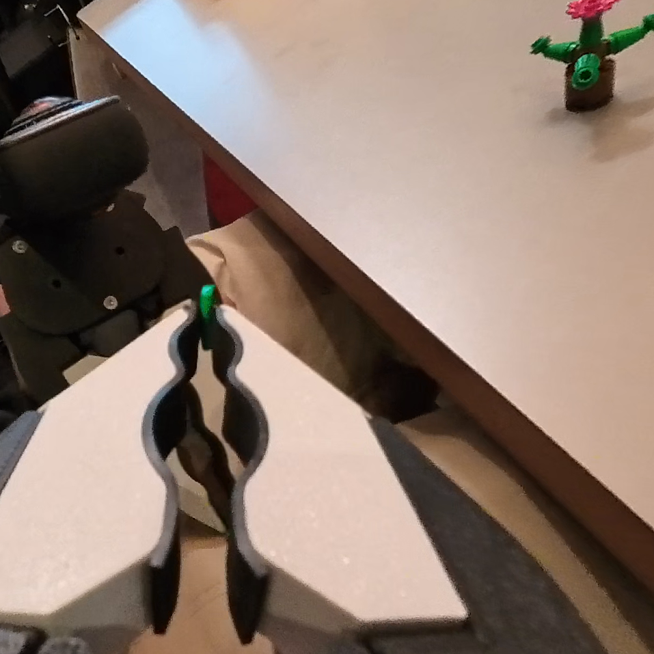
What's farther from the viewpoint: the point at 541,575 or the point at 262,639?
The point at 262,639
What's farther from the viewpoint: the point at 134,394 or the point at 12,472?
The point at 134,394
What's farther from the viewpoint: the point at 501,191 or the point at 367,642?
The point at 501,191
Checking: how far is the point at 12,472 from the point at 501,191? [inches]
7.9 inches
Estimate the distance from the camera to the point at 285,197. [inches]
10.6 inches
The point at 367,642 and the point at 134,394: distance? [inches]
2.2 inches
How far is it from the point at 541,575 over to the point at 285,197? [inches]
8.7 inches
